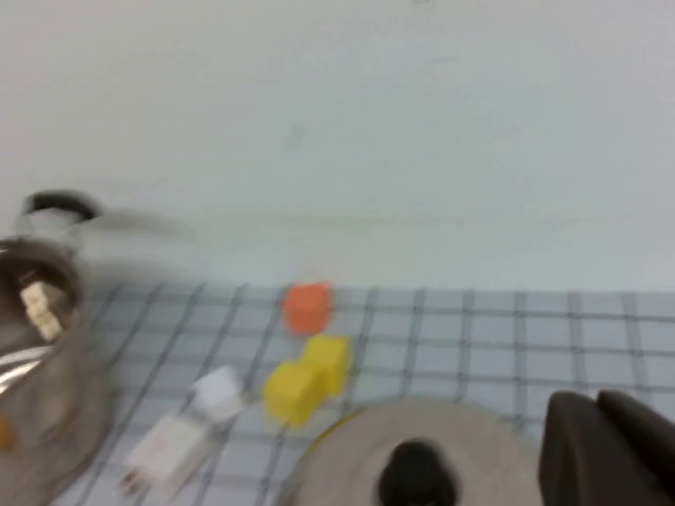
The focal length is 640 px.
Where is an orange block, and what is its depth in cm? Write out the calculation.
Location: (307, 306)
Opposite edges: (306, 284), (306, 334)
Size in pixels = 334 − 284 = 50 px
Physical size ≈ 5.1 cm
Distance = focal length × physical size ÷ size in pixels = 640 × 5.1 ÷ 50 = 65.3 cm
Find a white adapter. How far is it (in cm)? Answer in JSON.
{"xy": [170, 448], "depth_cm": 51.6}
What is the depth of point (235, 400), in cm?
56.1
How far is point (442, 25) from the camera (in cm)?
49.3
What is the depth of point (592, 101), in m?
0.51
